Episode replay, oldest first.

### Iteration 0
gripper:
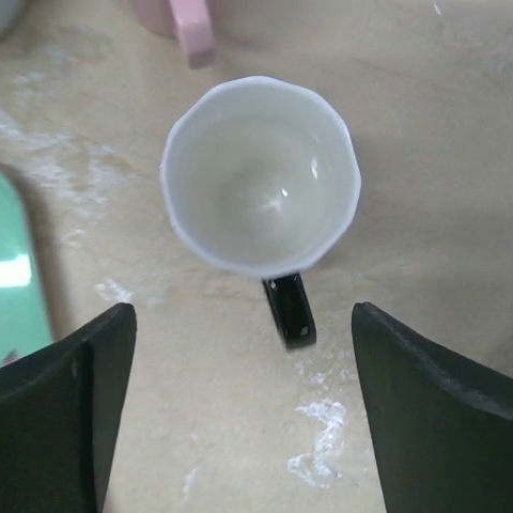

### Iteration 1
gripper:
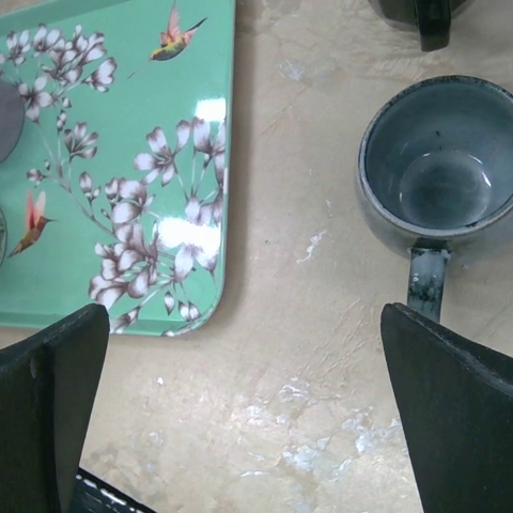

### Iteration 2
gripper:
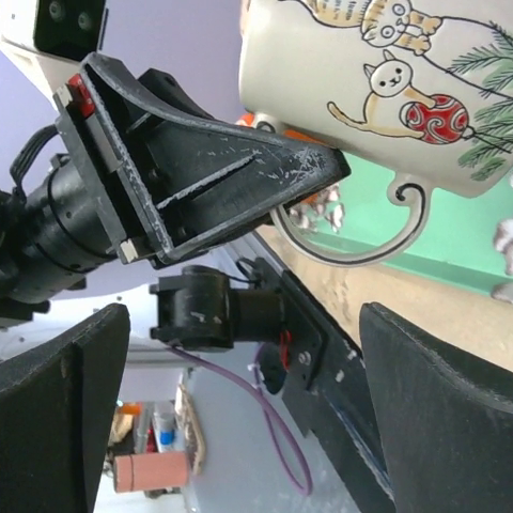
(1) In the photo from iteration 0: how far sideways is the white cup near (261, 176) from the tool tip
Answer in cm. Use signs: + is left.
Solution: -0.7
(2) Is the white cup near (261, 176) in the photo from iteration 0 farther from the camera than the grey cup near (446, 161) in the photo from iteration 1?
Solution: no
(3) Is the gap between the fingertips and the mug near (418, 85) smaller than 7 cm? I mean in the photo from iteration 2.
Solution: no
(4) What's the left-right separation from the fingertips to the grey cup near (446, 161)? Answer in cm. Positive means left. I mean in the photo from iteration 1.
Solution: -12.5
